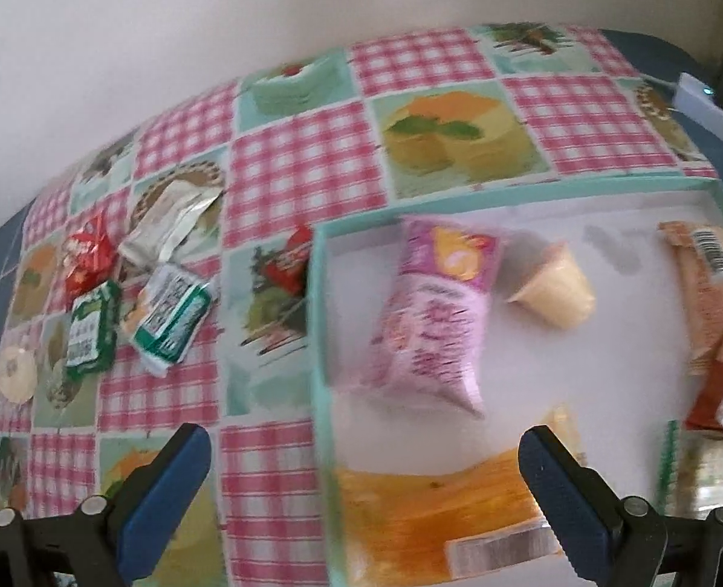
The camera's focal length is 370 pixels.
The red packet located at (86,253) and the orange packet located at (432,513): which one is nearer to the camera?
Going with the orange packet.

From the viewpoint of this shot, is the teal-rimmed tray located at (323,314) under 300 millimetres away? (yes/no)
yes

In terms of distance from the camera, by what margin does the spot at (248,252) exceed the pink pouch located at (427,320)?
90 millimetres behind.

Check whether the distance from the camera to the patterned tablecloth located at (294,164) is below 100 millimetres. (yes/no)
no

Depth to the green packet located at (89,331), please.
Close to 229 millimetres.

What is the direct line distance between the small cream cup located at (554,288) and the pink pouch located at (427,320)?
Estimated: 62 millimetres.

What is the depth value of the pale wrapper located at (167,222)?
Depth: 260 millimetres.

